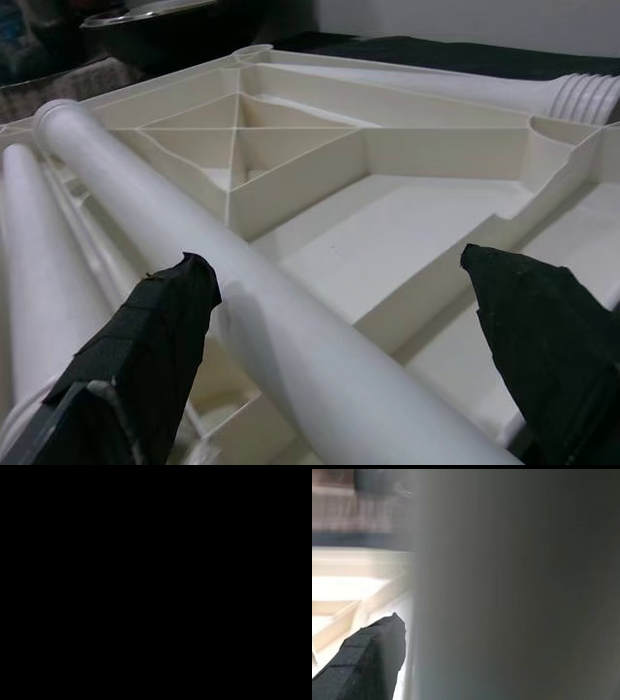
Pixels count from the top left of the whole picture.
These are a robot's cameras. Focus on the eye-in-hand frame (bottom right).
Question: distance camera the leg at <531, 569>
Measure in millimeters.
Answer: 67 millimeters

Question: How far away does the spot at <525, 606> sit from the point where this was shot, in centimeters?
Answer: 6.9 centimeters

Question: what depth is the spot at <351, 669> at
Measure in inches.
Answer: 2.7 inches

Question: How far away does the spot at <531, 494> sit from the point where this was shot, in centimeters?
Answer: 6.2 centimeters

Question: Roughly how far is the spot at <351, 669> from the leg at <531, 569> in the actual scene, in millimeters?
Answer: 48 millimeters

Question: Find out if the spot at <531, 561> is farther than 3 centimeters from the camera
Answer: Yes

